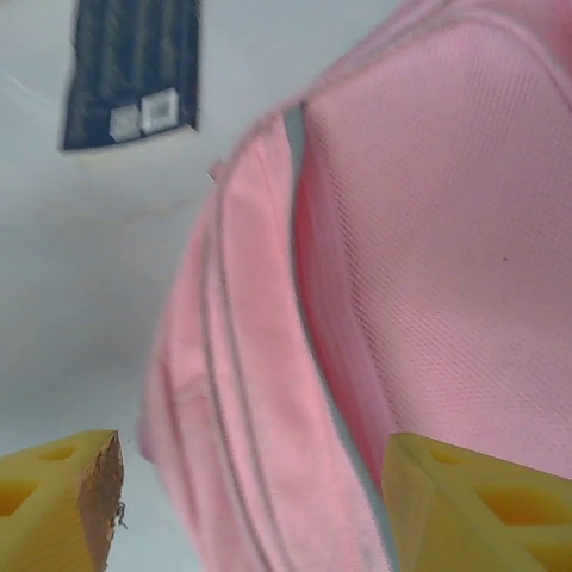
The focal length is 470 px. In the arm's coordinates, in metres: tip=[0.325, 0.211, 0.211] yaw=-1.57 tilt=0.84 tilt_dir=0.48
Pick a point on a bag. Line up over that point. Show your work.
Bag: pixel (439, 238)
Where the gripper would land: (345, 437)
Gap right in the image ≈ 0.034 m
Gap up in the image ≈ 0.064 m
Image right, in the arm's axes = (cos(yaw), sin(yaw)) = (cos(-1.57), sin(-1.57)) = (0.001, -1.000)
Image up, in the arm's axes = (-sin(yaw), cos(yaw)) = (1.000, 0.001)
Move = gap right × image right + gap up × image up = 0.034 × (0.001, -1.000) + 0.064 × (1.000, 0.001) = (0.064, -0.034) m
Target = tip + move = (0.325, 0.211) + (0.064, -0.034) = (0.389, 0.177) m
Distance to move = √(0.064² + (-0.034)²) = 0.072 m
Lined up already (within 0.02 m)? 0.072 ≥ 0.02, so no
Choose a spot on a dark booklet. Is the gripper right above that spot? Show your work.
Dark booklet: pixel (131, 72)
Where the gripper would land: (345, 437)
Gap right in the image ≈ -0.210 m
Gap up in the image ≈ 0.298 m
Image right, in the arm's axes = (cos(yaw), sin(yaw)) = (cos(-1.57), sin(-1.57)) = (0.001, -1.000)
Image up, in the arm's axes = (-sin(yaw), cos(yaw)) = (1.000, 0.001)
Move = gap right × image right + gap up × image up = -0.210 × (0.001, -1.000) + 0.298 × (1.000, 0.001) = (0.298, 0.210) m
Target = tip + move = (0.325, 0.211) + (0.298, 0.210) = (0.623, 0.421) m
Distance to move = √(0.298² + 0.210²) = 0.365 m
Lined up (within 0.02 m)? 0.365 ≥ 0.02, so no
